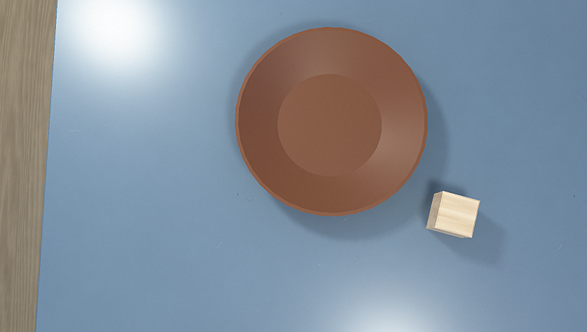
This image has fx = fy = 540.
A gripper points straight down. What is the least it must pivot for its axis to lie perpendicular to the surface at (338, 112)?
0 degrees
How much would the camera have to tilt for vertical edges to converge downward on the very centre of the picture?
8 degrees
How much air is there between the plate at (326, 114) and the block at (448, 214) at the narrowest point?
1.1 in
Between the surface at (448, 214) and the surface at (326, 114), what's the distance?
5.4 in
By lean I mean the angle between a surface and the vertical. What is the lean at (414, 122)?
54 degrees
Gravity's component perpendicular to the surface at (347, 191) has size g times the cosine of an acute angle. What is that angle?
36 degrees
